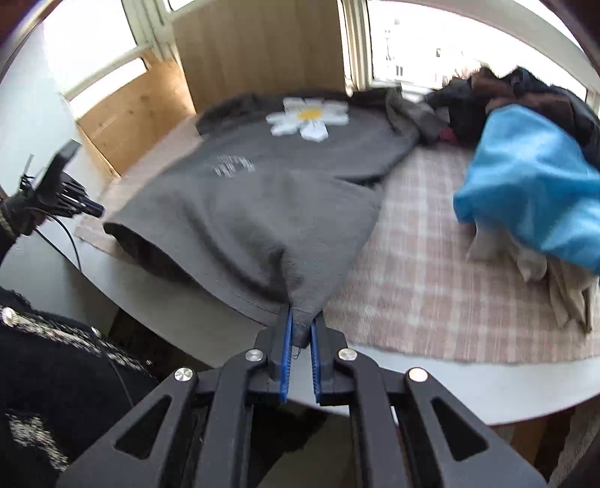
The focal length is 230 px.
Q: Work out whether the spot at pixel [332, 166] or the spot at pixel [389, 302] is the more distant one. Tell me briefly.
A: It would be the spot at pixel [332, 166].
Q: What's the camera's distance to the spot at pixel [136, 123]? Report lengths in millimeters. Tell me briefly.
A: Maybe 517 mm.
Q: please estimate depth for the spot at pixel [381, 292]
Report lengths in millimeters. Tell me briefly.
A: I'd say 223 mm.
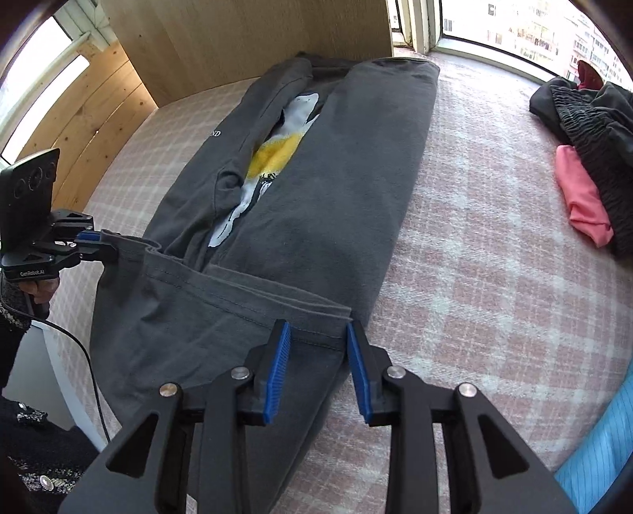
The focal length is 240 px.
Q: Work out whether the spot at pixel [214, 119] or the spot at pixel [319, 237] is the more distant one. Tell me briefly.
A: It would be the spot at pixel [214, 119].
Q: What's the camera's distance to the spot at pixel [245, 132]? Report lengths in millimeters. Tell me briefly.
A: Maybe 222 mm.
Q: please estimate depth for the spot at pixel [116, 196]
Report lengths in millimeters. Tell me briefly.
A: I'd say 304 mm.
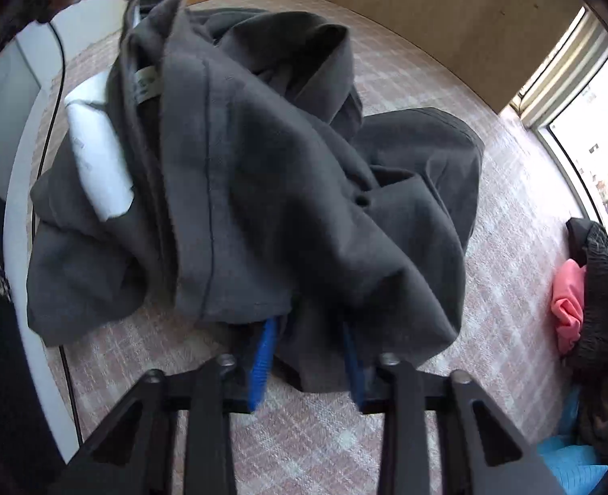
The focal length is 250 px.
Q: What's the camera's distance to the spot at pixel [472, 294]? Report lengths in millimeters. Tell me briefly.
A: Maybe 152 mm.
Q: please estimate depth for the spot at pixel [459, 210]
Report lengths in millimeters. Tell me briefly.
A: I'd say 153 mm.
